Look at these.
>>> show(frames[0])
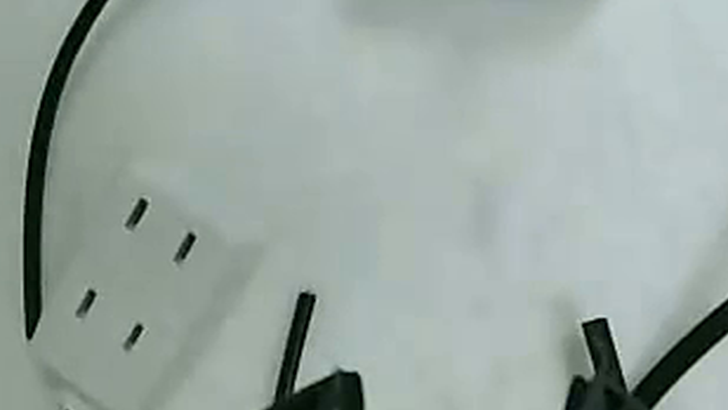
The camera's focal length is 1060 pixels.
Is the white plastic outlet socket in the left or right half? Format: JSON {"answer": "left"}
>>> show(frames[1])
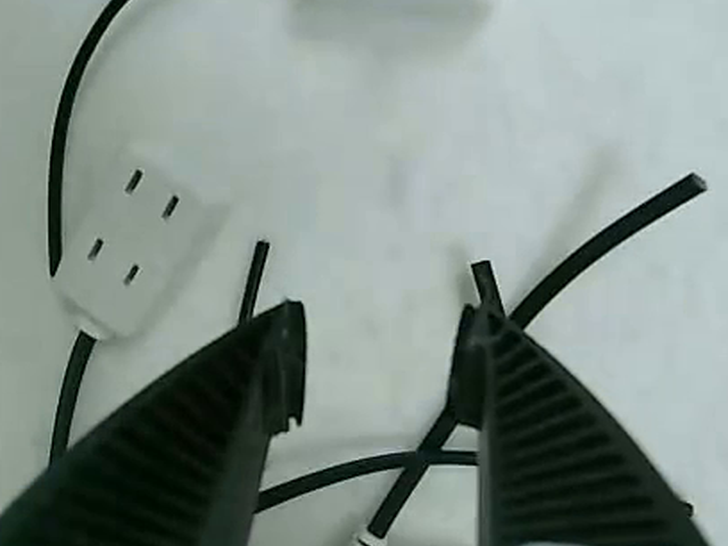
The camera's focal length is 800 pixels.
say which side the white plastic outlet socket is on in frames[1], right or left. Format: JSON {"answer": "left"}
